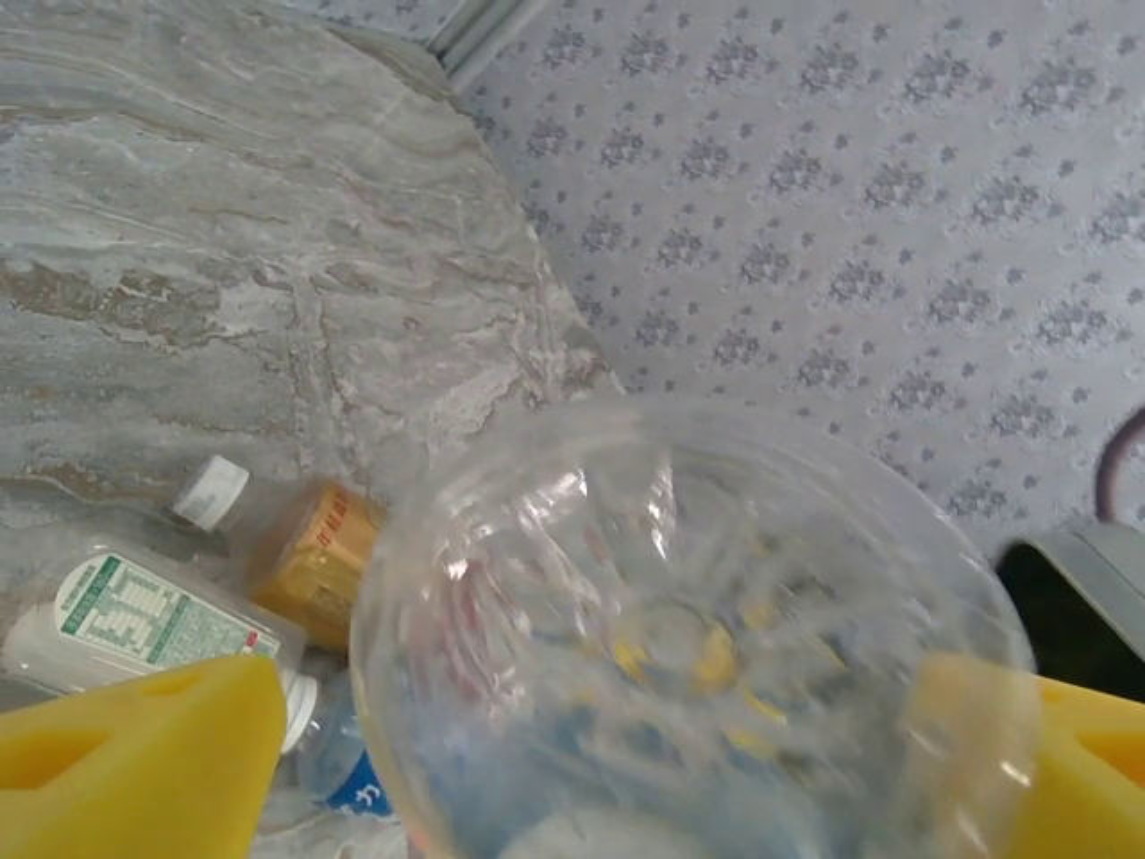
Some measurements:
Operator: Compared to 3.6 cm, is the white cap at <212, 491> wider?
Robot: No.
Operator: Need the white cap at <212, 491>'s length. In cm, please.
Robot: 2.9 cm.
Operator: Please compute the straight-line distance between the green-and-white label at <113, 603> and the white cap at <212, 491>. In cm, please.
Robot: 6.7 cm.
